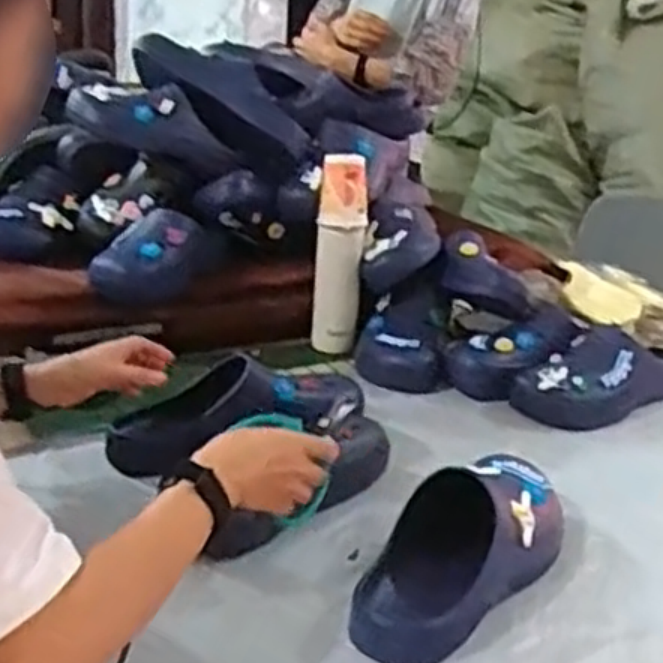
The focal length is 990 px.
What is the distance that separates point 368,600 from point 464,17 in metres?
1.646

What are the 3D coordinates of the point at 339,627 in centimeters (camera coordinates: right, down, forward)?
(0.8, 25.4, 85.0)

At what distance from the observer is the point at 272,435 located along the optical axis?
0.881 m

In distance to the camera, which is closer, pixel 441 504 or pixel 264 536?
pixel 441 504

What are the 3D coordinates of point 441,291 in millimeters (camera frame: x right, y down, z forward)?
(164, -59, 1463)

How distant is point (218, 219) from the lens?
147.9 centimetres

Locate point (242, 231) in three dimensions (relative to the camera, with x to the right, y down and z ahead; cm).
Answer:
(-13.5, -15.2, 152.4)

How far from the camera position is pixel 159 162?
1526 millimetres

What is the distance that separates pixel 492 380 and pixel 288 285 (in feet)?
1.114

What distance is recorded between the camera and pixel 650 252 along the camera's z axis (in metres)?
2.483

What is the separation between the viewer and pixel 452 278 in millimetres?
1459

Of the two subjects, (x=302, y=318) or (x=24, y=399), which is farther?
(x=302, y=318)

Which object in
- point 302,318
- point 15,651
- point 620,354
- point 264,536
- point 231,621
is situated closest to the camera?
point 15,651

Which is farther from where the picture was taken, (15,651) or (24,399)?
(24,399)

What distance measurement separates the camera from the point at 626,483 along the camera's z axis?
1.232 metres

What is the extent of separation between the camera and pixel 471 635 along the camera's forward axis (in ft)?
2.821

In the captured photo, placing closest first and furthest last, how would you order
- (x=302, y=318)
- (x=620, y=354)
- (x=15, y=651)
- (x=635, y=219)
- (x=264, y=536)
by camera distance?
(x=15, y=651)
(x=264, y=536)
(x=620, y=354)
(x=302, y=318)
(x=635, y=219)

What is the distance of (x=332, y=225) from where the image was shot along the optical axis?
1440mm

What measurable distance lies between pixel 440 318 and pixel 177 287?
1.249 ft

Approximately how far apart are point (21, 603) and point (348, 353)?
0.921m

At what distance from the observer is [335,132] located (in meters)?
1.637

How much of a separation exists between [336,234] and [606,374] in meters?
0.434

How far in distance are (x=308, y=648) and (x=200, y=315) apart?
686 mm
